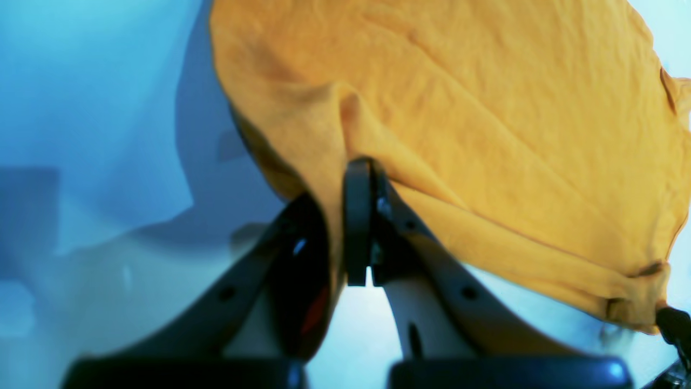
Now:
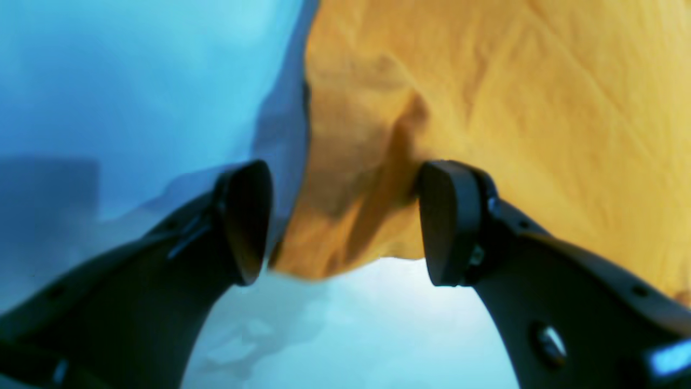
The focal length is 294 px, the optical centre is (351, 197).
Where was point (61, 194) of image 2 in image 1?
out of view
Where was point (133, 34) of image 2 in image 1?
out of view
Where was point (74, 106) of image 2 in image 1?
out of view
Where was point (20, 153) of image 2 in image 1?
out of view
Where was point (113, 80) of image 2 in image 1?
out of view
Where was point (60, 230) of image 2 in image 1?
out of view
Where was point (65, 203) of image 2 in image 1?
out of view
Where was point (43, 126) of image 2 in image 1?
out of view
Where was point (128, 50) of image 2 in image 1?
out of view
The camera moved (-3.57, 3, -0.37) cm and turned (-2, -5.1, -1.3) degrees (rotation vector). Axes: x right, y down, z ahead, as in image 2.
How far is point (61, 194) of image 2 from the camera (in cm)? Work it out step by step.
In image 1: out of view, so can't triangulate
Estimated depth ~ 11.0 cm
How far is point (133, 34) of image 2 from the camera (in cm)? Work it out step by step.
In image 1: out of view, so can't triangulate
Estimated depth ~ 10.5 cm
